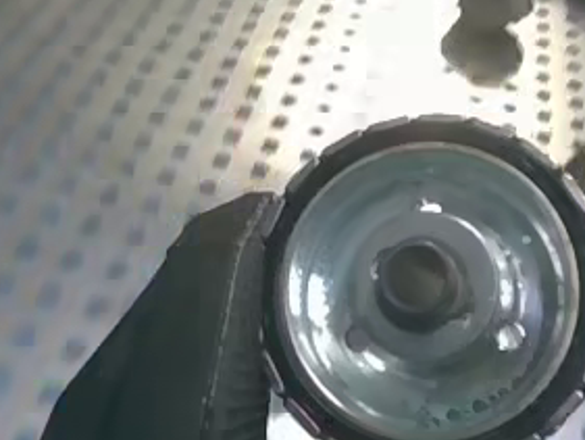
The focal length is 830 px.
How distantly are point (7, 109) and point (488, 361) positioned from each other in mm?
262

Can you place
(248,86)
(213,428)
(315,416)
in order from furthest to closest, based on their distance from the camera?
(248,86), (315,416), (213,428)

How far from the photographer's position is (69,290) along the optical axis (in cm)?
25.5

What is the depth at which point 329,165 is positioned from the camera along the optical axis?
94 millimetres

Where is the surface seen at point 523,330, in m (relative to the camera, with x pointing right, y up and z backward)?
(0.025, -0.012, -0.088)

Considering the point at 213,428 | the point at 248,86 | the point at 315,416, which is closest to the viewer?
the point at 213,428

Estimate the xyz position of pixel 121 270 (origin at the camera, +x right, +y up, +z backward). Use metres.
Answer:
(-0.054, -0.016, -0.263)

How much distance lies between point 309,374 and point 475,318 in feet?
0.063

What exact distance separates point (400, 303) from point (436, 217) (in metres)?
0.010

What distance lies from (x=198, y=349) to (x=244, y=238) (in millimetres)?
20

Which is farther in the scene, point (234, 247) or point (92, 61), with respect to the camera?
point (92, 61)

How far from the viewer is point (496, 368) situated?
8.8cm

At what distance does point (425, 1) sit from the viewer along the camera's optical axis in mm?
398

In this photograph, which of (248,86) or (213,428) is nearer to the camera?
(213,428)

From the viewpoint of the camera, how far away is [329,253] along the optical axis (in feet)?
0.310

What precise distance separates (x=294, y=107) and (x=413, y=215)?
24.1cm

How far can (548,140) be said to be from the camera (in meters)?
0.331

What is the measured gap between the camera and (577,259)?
86 mm

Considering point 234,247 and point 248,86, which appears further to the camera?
point 248,86

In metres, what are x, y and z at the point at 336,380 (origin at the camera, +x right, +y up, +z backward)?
(0.005, -0.017, -0.090)

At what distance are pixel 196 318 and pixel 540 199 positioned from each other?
1.55 inches

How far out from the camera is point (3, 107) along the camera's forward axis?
31.1 centimetres

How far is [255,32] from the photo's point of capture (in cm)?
36.3
